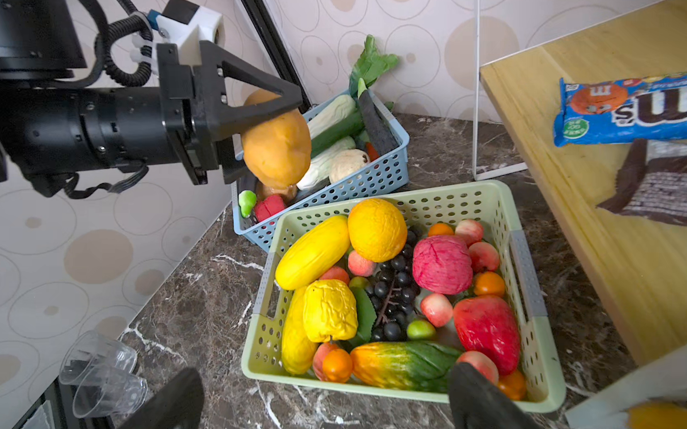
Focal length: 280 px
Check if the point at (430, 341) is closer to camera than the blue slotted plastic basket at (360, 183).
yes
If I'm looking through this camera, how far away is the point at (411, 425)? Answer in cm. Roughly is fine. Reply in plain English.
The distance from the camera to the point at (411, 425) is 29 cm.
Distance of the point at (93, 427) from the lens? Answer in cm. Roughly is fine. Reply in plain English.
Along the camera's viewing axis, the point at (93, 427) is 41 cm out.
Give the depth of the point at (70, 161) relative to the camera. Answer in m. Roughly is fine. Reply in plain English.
The point at (70, 161) is at a depth of 0.19 m.
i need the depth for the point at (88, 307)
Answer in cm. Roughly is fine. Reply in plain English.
The z-distance from the camera to the point at (88, 307) is 50 cm.
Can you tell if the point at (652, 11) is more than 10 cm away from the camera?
yes
